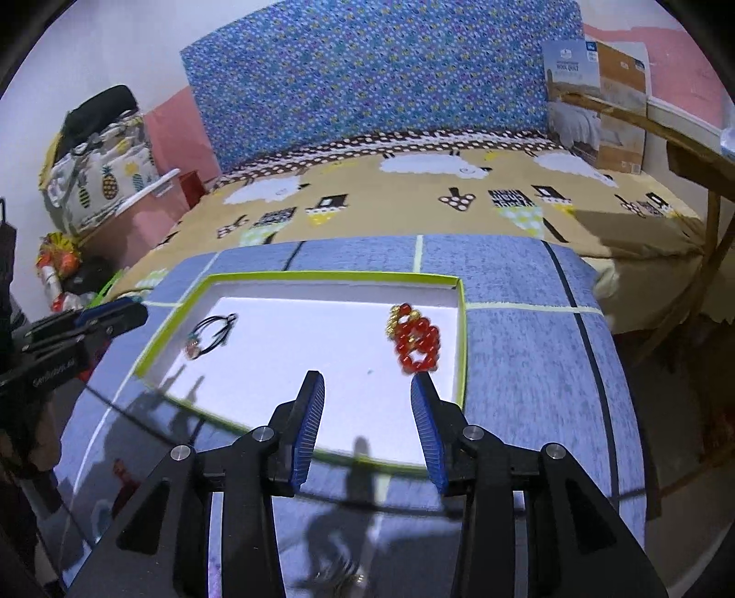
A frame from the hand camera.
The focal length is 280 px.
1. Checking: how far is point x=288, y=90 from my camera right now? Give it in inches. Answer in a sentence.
Point x=288, y=90 lies at roughly 38.1 in from the camera.
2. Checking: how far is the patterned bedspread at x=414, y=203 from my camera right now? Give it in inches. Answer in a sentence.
The patterned bedspread at x=414, y=203 lies at roughly 22.6 in from the camera.
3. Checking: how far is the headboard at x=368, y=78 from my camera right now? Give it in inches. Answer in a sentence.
The headboard at x=368, y=78 lies at roughly 36.2 in from the camera.
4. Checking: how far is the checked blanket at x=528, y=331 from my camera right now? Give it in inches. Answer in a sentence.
The checked blanket at x=528, y=331 lies at roughly 8.0 in from the camera.
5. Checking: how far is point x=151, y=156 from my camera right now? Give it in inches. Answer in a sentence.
Point x=151, y=156 lies at roughly 31.5 in from the camera.
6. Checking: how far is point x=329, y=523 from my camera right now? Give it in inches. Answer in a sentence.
Point x=329, y=523 lies at roughly 5.2 in from the camera.
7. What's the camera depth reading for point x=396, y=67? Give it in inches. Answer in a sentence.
The distance between the camera and point x=396, y=67 comes out to 34.3 in.
